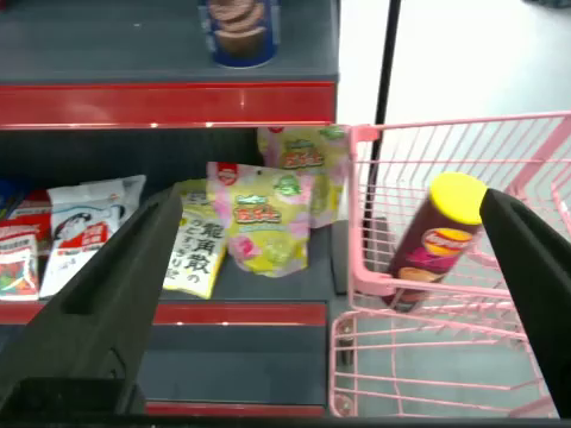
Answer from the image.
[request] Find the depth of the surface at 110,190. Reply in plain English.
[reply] About 78.0 cm.
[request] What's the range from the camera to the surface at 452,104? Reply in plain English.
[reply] Depth: 204.9 cm.
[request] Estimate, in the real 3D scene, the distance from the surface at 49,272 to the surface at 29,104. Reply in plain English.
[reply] It's about 42.9 cm.
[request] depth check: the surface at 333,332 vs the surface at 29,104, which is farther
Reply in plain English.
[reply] Farther: the surface at 333,332
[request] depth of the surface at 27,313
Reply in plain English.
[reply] Close to 69.3 cm.
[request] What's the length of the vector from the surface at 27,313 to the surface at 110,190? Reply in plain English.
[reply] I get 25.7 cm.
